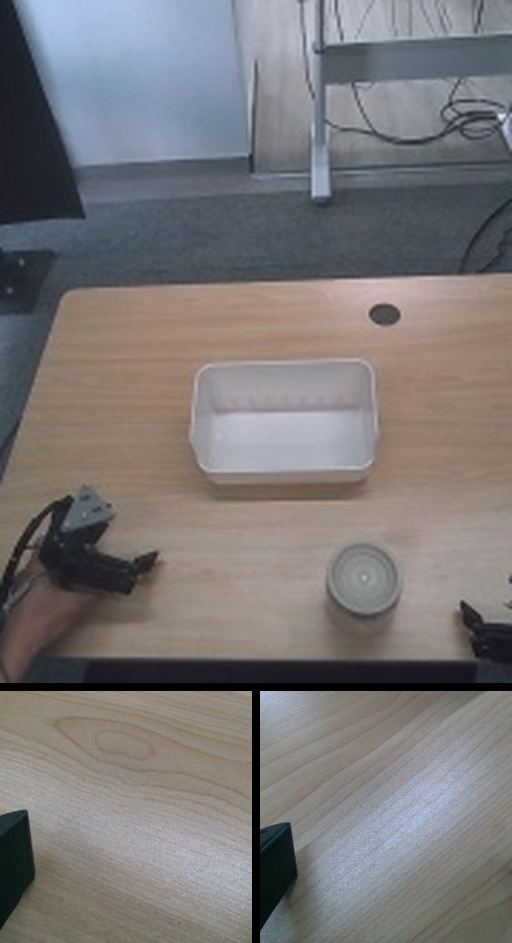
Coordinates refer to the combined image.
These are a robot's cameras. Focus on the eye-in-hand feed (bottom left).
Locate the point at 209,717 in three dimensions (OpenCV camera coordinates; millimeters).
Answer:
(36, -43, 125)

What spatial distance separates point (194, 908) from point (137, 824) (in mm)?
34

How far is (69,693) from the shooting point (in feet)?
0.44

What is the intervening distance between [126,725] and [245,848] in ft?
0.23

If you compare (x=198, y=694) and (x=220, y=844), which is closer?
(x=220, y=844)

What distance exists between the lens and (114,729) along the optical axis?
124 millimetres

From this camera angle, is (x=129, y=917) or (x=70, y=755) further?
(x=70, y=755)

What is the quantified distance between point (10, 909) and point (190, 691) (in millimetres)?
114

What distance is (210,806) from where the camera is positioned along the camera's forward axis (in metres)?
0.11

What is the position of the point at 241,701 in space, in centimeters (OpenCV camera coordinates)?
(5.2, -5.2, 12.8)

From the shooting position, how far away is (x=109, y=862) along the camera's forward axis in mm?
101

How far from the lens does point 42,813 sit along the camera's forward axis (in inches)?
4.32

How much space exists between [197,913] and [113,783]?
0.181ft

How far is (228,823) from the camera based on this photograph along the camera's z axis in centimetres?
10.4

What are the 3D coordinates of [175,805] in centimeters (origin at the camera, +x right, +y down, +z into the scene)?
(1.8, -0.4, 10.8)

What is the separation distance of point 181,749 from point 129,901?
0.206ft

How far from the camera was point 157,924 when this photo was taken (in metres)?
0.09

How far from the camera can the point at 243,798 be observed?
108 mm

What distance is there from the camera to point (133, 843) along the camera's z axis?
4.05 inches

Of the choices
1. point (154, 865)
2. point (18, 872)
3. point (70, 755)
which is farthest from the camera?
point (70, 755)

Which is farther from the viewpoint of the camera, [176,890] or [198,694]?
[198,694]

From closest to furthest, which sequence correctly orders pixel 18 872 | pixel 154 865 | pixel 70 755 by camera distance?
1. pixel 18 872
2. pixel 154 865
3. pixel 70 755

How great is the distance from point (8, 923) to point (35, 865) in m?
0.02
